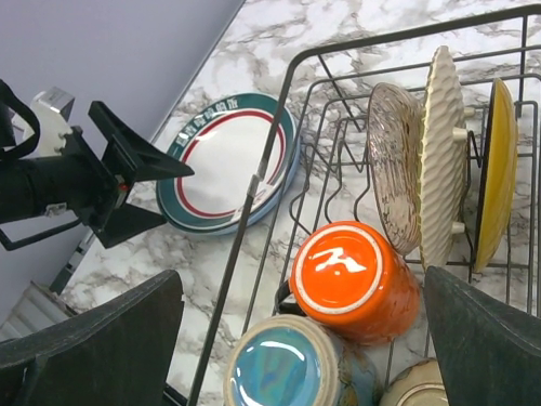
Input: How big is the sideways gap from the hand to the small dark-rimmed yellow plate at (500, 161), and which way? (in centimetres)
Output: 12.2 centimetres to the right to line up with the small dark-rimmed yellow plate at (500, 161).
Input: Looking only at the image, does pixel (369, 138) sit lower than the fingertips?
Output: No.
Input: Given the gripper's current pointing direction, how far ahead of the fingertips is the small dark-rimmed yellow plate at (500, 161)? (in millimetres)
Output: Something like 120 millimetres.
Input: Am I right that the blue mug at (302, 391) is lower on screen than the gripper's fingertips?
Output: Yes.
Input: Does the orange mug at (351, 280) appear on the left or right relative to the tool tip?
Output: Right!
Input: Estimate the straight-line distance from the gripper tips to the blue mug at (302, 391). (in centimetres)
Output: 13.9 centimetres away.
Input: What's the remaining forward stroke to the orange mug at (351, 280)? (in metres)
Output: The orange mug at (351, 280) is 0.087 metres ahead.
